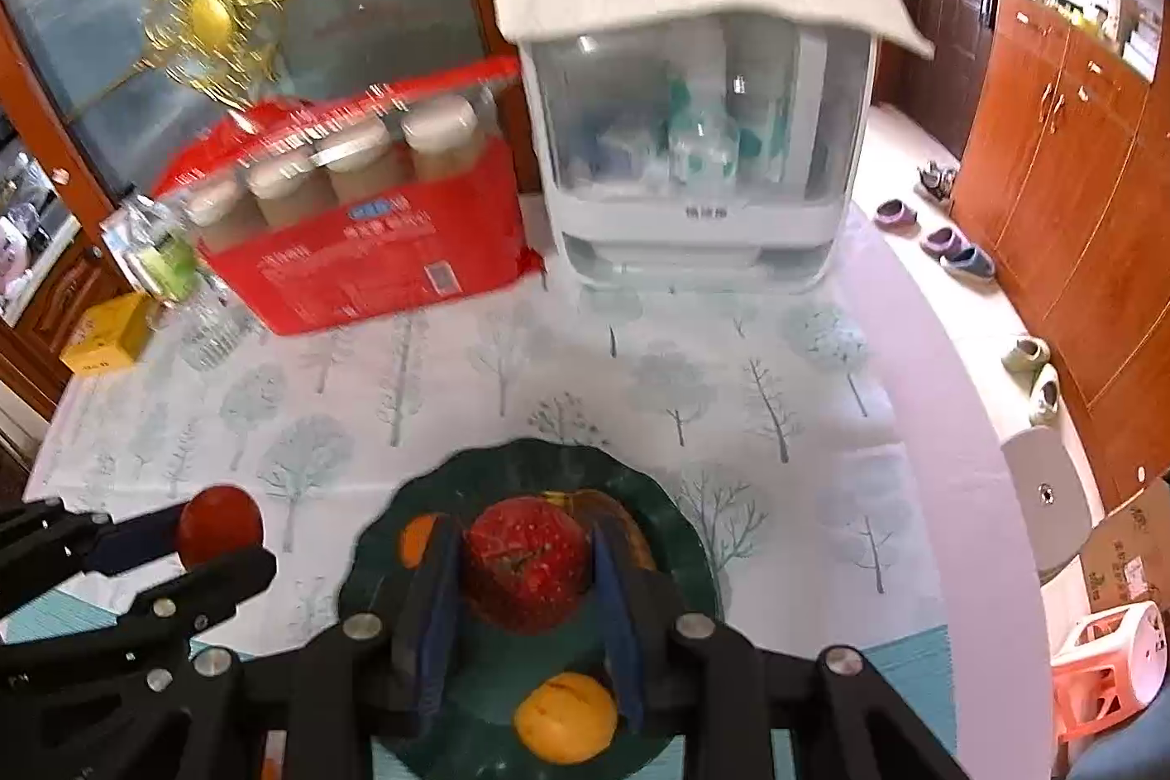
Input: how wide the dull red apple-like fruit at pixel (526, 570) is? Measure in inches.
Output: ~1.2 inches
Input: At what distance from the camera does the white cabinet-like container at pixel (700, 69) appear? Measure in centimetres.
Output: ~27.9 centimetres
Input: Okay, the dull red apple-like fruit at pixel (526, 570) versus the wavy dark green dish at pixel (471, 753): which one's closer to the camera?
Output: the dull red apple-like fruit
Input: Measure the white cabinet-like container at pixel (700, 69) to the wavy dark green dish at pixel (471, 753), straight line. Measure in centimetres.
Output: ~46.7 centimetres
